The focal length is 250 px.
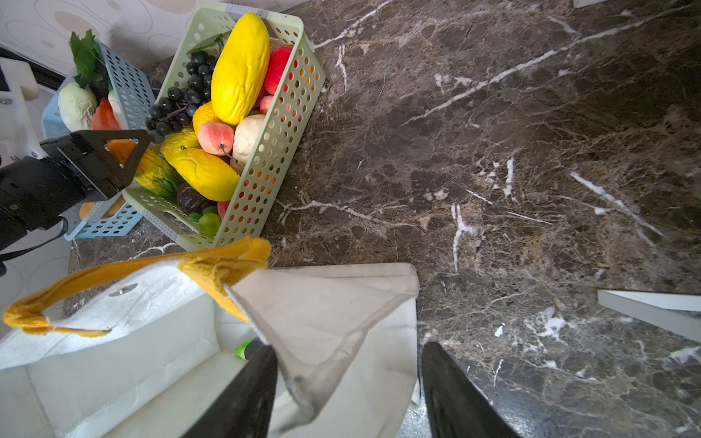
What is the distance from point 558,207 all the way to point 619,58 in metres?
0.149

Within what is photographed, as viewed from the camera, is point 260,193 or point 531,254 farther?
point 260,193

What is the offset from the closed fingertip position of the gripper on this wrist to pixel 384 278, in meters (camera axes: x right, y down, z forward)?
(0.041, 0.018, 0.195)

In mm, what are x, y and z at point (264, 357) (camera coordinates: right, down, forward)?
(-30, 45, 85)

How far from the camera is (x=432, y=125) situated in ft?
0.984

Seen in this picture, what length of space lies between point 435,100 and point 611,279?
0.805 feet

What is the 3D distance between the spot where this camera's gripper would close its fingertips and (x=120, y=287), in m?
0.146

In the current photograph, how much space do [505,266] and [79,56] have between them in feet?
2.338

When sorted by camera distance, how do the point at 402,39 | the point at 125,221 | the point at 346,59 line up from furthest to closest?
the point at 125,221, the point at 346,59, the point at 402,39

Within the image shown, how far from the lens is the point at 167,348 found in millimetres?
279

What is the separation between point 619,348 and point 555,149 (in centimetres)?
18.0

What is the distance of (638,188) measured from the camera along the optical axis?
8.90 inches

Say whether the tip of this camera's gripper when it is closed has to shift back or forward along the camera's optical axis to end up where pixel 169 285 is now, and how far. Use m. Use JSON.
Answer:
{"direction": "forward", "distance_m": 0.092}

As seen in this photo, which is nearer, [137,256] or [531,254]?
[531,254]

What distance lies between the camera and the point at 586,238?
23.5 centimetres

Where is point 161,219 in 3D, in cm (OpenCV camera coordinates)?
(-25.6, 0.4, 33.2)

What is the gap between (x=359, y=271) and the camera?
0.307m

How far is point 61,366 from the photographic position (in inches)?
7.99

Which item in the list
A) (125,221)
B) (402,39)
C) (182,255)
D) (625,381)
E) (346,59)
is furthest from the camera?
(125,221)

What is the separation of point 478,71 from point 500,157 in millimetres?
102

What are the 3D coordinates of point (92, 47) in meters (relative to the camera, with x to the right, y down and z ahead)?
(-0.448, -0.276, 0.426)

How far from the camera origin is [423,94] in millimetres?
309

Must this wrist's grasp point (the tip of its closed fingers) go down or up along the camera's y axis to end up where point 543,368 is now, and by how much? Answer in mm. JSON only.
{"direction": "down", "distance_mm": 87}

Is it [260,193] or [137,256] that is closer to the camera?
[260,193]

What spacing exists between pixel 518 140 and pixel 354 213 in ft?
0.657

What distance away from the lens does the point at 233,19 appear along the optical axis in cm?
34.8

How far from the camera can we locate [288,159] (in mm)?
357
